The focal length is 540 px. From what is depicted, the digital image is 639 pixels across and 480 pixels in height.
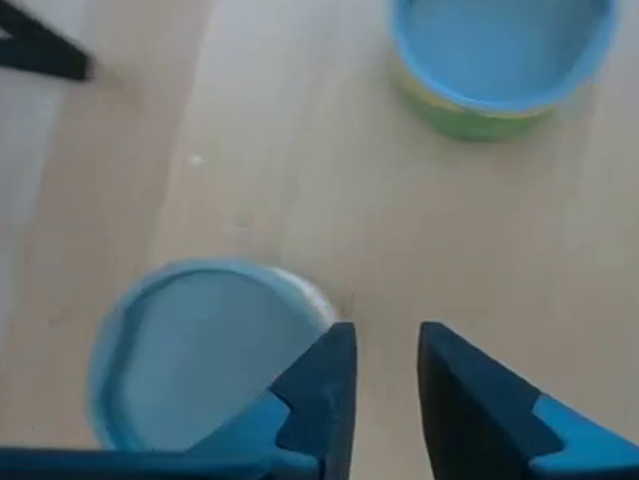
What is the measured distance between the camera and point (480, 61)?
0.163 metres

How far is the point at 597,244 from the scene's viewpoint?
18.1cm

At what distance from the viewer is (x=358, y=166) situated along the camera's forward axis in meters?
0.194

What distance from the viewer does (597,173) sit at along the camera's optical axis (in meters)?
0.182

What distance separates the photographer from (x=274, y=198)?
19.8cm

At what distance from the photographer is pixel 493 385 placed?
0.076m

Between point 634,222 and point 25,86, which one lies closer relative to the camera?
point 634,222

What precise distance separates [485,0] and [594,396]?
13.3cm

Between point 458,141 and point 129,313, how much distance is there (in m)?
0.121

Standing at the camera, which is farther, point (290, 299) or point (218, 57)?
point (218, 57)

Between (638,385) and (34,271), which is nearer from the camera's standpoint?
(638,385)

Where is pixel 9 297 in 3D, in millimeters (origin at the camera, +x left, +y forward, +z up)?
(119, 209, -22)

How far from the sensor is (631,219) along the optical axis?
0.180 m

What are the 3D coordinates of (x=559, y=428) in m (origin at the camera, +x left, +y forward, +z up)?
(-0.028, 0.063, -0.022)

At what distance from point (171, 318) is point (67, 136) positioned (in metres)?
0.108

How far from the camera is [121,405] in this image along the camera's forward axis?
5.72 inches

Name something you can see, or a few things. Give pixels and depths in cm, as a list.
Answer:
- green-and-orange can [477,114]: 16.6 cm
